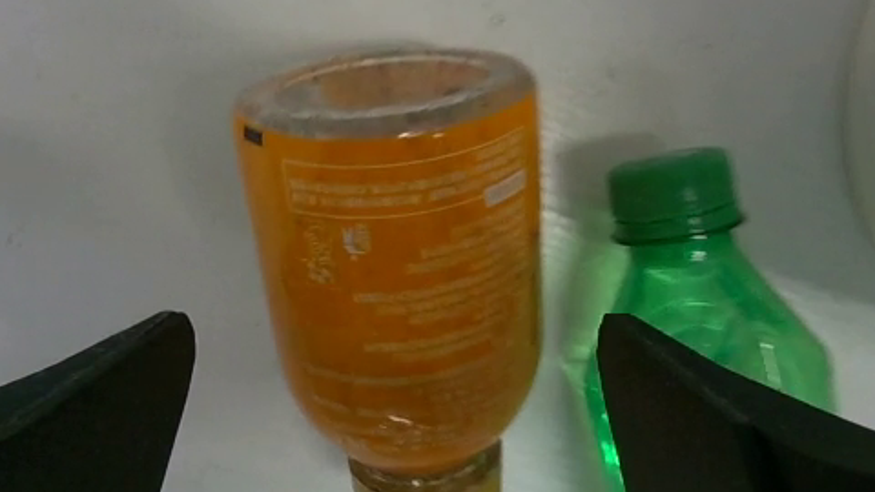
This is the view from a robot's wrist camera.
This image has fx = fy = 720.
**With only leftward moves allowed in the camera's view, which of the green bottle at pixel column 700, row 323 or the orange bottle at pixel column 396, row 277 should be moved to close the gap between them?
1) the orange bottle 2) the green bottle**
2

**Moving the center of a region of interest from the orange bottle at pixel column 396, row 277 over to the green bottle at pixel column 700, row 323, is the horizontal move to the left or right?
1) right 2) left**
1

